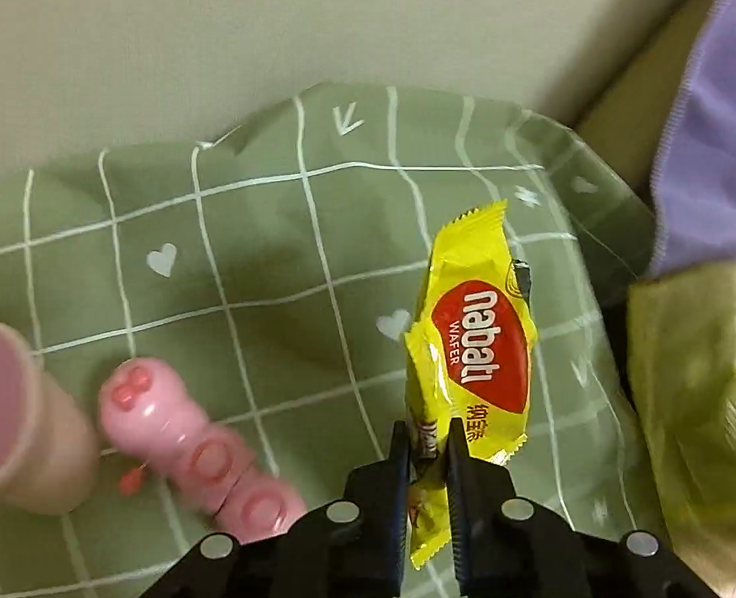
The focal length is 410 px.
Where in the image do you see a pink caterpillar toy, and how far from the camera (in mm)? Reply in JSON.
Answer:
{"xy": [191, 444], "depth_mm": 128}

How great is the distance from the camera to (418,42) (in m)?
0.188

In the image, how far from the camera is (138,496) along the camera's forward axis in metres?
0.128

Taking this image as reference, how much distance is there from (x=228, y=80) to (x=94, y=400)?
15.7 centimetres

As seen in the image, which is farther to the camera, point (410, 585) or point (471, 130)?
point (471, 130)

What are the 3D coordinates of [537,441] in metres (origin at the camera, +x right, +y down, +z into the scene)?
(0.087, 0.073, 0.187)

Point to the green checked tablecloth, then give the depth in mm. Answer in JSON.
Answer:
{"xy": [230, 286], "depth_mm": 170}

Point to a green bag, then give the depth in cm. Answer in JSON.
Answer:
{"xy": [725, 418], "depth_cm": 14.1}

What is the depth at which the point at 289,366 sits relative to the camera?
172 mm

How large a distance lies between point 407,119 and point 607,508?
0.818 feet

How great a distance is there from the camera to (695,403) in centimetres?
16.3

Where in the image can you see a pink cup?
(0,411)

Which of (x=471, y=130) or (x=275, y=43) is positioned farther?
(x=471, y=130)

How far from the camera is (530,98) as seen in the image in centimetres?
24.8

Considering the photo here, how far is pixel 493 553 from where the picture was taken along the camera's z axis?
58mm

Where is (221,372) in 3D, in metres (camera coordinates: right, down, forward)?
(-0.063, 0.030, 0.163)

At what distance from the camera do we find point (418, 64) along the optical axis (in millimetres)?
201

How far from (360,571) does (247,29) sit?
0.203 m

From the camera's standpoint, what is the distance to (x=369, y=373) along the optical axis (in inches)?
7.14

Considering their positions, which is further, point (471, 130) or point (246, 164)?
point (471, 130)

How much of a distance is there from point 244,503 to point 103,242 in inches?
5.12

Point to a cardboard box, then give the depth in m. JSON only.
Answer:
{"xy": [639, 89], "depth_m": 0.198}

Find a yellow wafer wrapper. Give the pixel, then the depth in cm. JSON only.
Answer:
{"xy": [481, 339], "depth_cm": 10.9}
